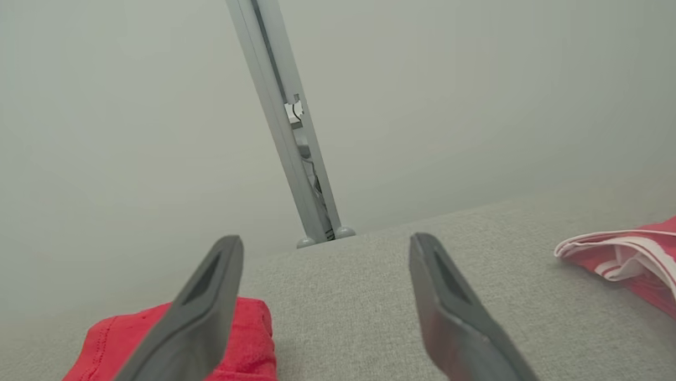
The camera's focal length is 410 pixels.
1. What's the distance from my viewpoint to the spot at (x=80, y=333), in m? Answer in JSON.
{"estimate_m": 0.429}
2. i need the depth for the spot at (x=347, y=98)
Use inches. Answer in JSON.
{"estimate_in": 25.7}
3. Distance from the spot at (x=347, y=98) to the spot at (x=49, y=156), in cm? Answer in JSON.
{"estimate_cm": 52.7}
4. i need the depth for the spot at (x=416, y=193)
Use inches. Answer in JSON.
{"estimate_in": 28.2}
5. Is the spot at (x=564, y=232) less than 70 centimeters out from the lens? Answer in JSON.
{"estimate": true}
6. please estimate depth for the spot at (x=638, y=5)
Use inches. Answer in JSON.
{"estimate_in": 22.4}
